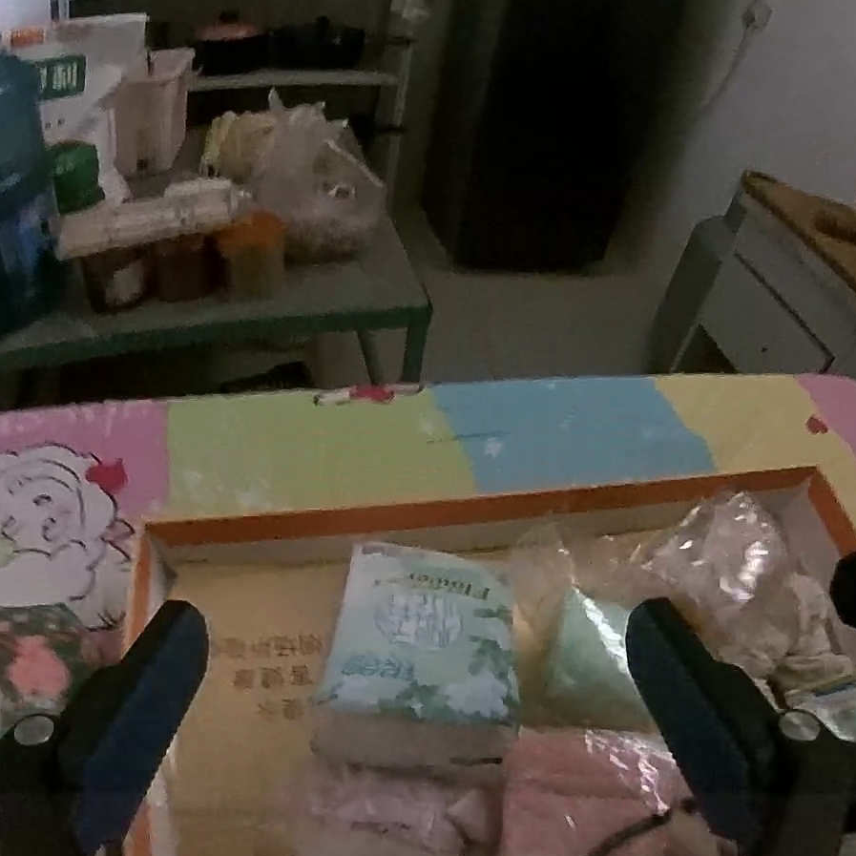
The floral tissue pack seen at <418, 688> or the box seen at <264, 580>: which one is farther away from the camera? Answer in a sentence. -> The box is the farther one.
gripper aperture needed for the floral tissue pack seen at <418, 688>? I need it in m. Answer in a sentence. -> It's about 0.049 meters across.
